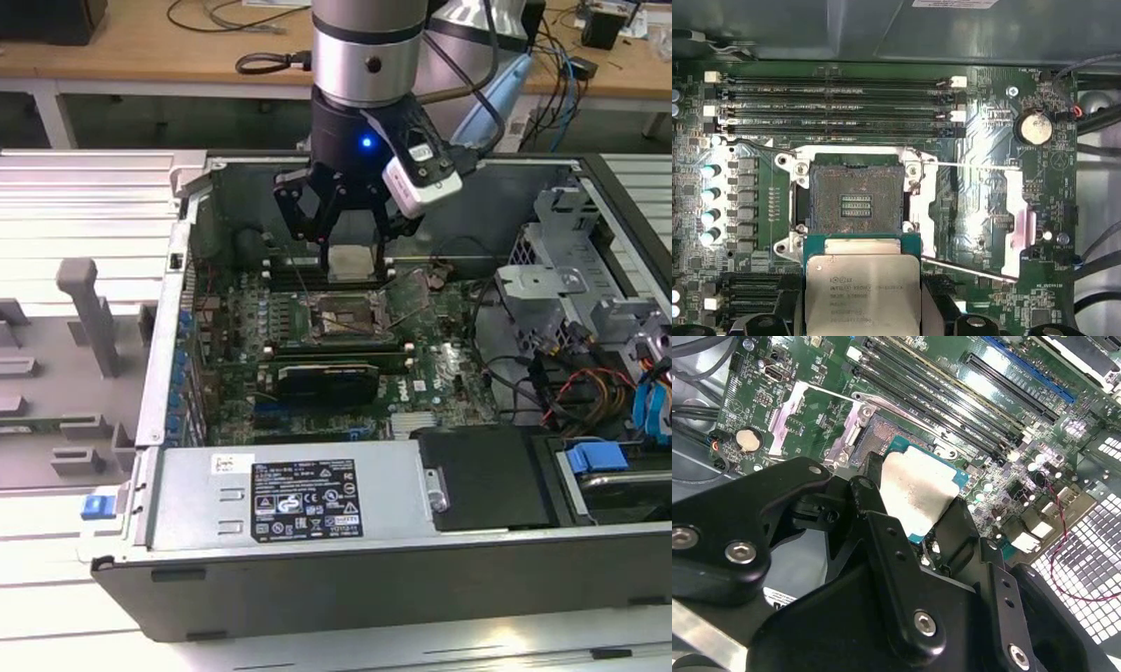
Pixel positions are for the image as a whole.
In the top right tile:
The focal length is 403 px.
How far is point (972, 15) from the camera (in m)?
0.166
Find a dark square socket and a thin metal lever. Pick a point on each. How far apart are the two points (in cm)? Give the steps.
Dark square socket: at (857, 196), depth ≈ 25.4 cm
Thin metal lever: at (976, 165), depth ≈ 25.9 cm
Difference across the image ≈ 8.0 cm
Depth difference = 25.9 − 25.4 = 0.5 cm
Distance = √(difference across the image² + depth difference²) = √(8.0² + 0.5²) = 8.0 cm
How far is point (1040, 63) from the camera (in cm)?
25.5
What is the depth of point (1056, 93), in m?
0.261
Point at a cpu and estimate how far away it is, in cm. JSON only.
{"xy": [860, 304], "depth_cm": 14.5}
